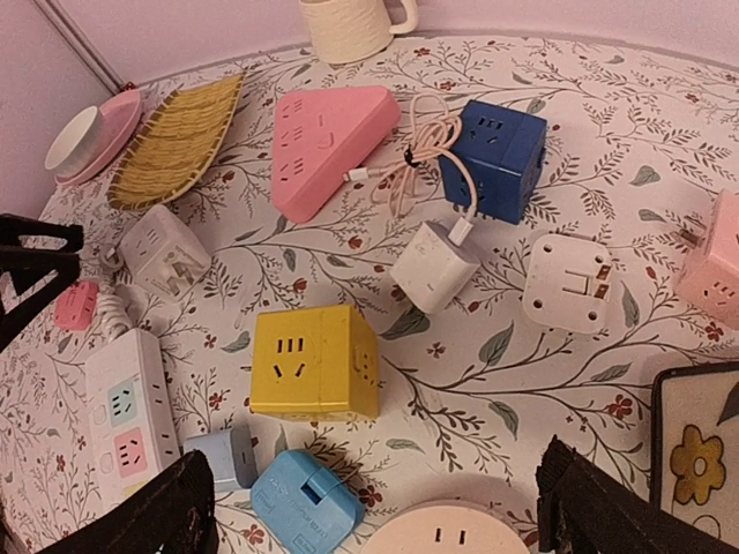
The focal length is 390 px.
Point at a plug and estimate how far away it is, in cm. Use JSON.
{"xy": [434, 268], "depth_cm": 23.2}
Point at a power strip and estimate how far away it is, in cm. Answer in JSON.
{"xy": [132, 426], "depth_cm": 24.5}
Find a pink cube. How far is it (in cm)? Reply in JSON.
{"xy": [75, 305], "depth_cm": 34.5}
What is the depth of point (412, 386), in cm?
24.1
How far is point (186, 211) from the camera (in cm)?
37.5
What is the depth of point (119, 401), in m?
0.258
